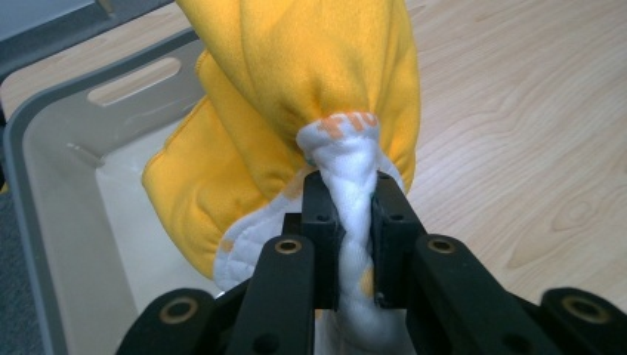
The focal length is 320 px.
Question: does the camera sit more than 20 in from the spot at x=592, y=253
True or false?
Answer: False.

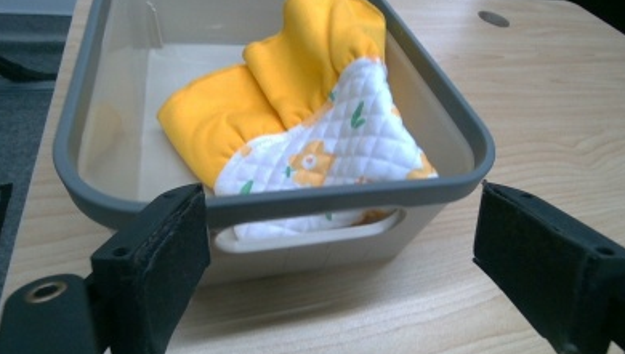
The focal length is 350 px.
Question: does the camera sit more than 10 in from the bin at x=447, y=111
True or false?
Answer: False.

